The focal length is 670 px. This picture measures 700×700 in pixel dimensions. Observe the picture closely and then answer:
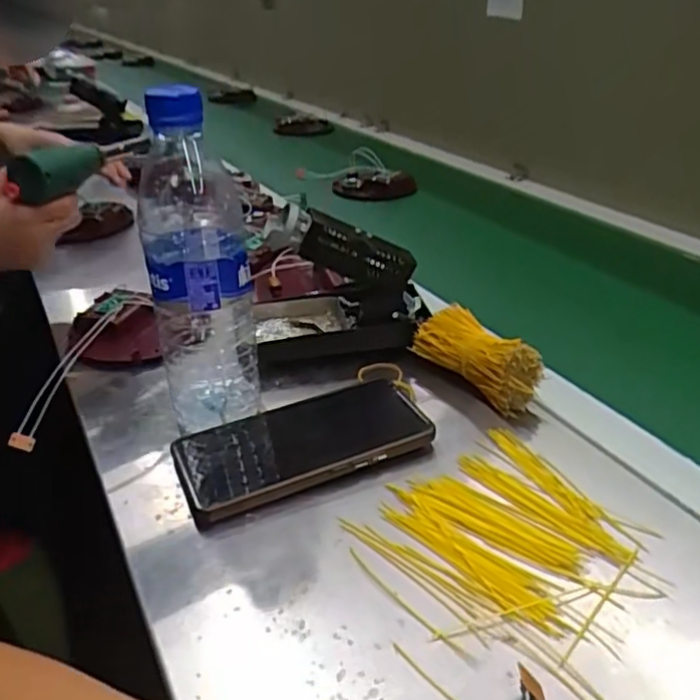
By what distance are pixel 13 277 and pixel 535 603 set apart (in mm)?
596

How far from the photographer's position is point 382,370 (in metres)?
0.529

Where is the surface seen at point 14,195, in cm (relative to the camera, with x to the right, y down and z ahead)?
(-31.1, -14.4, 61.9)

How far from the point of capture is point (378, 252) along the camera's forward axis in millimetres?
541

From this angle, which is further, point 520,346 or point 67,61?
point 67,61

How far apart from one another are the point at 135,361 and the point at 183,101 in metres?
0.245

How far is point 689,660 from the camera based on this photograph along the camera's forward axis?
309 mm

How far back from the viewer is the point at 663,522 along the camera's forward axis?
38.4 centimetres

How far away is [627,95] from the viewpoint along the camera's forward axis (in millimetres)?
1500

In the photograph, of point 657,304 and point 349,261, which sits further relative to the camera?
point 657,304

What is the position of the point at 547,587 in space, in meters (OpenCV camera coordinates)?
(0.101, 0.122, 0.343)

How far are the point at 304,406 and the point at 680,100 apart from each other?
56.96 inches

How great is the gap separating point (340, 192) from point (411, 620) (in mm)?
719

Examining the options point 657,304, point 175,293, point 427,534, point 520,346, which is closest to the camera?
point 427,534

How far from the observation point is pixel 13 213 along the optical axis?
63.2 centimetres

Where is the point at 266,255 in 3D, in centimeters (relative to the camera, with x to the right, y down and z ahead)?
(-8.5, -9.6, 67.7)

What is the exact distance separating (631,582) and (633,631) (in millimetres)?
30

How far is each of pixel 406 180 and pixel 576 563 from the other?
0.664m

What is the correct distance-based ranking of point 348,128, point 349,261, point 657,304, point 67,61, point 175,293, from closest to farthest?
1. point 175,293
2. point 349,261
3. point 657,304
4. point 348,128
5. point 67,61

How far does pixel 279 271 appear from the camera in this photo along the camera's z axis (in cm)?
64.8

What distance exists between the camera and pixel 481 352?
47.7 centimetres

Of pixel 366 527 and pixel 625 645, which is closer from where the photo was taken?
pixel 625 645

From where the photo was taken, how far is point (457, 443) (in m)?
0.463
